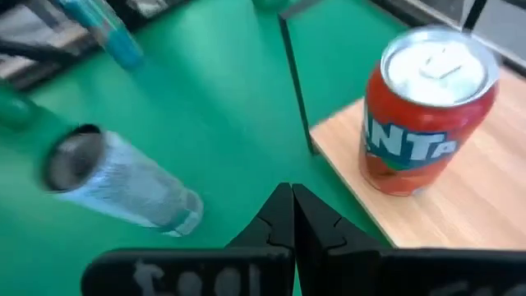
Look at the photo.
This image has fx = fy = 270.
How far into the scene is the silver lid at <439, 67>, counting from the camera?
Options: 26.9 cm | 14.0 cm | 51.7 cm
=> 14.0 cm
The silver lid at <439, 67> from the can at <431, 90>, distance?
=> 1.8 cm
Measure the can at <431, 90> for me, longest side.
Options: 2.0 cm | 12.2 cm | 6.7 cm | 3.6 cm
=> 12.2 cm
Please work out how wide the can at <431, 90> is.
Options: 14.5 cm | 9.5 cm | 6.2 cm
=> 6.2 cm
